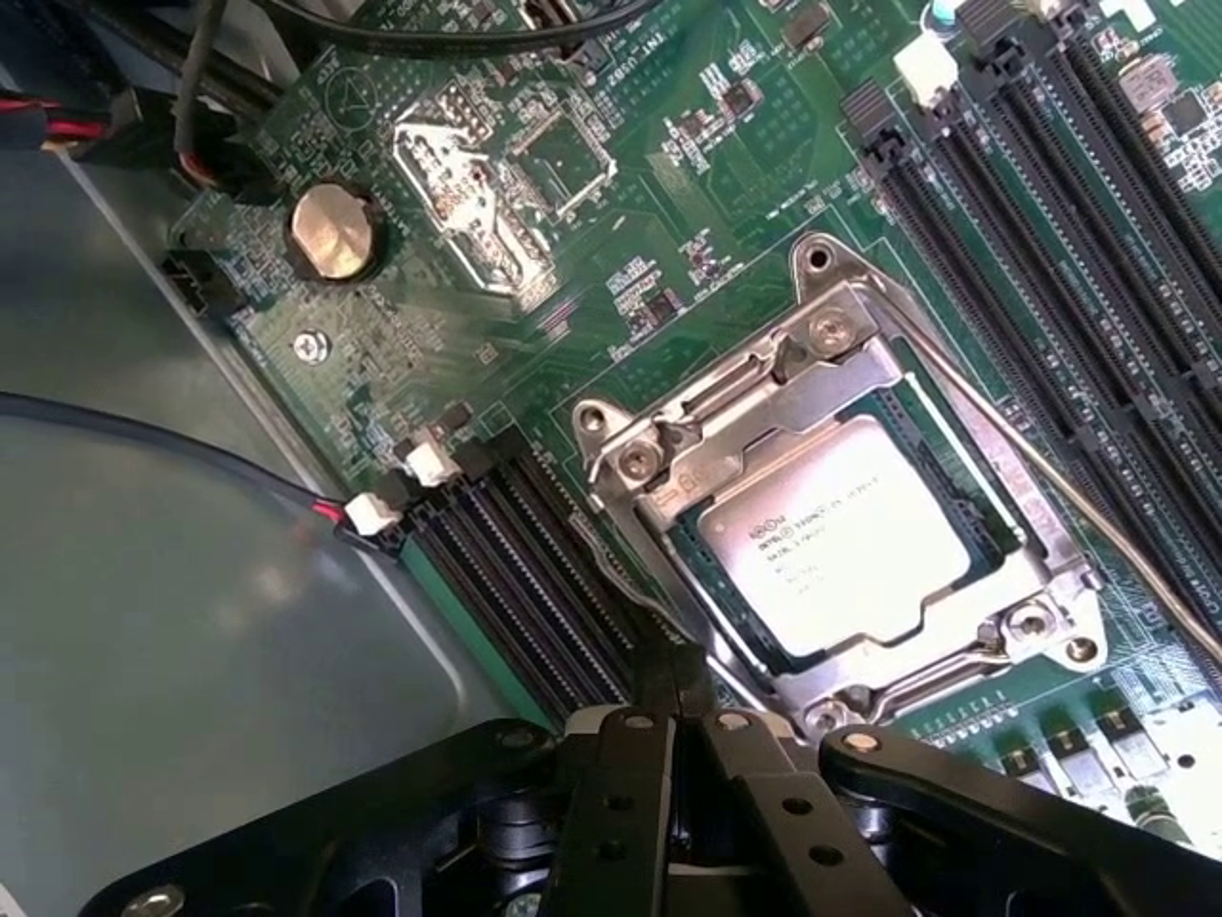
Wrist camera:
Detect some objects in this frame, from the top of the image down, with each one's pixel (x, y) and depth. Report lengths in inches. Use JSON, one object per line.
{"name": "black cable", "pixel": [419, 44], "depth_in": 5.0}
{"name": "black cable", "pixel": [189, 79], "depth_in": 5.4}
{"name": "black cable", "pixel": [249, 96], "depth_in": 6.8}
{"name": "black memory slot", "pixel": [997, 213], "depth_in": 5.3}
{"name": "black memory slot", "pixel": [1169, 222], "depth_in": 5.0}
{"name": "green motherboard", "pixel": [562, 234], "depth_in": 6.2}
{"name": "silver screw", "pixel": [833, 333], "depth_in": 5.6}
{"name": "silver screw", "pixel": [314, 346], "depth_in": 7.0}
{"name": "silver screw", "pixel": [640, 461], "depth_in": 6.3}
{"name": "black cable", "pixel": [293, 490], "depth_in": 6.7}
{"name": "silver CPU processor", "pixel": [844, 537], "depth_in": 5.9}
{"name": "silver screw", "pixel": [1028, 623], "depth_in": 5.8}
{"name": "silver screw", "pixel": [1081, 650], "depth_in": 6.0}

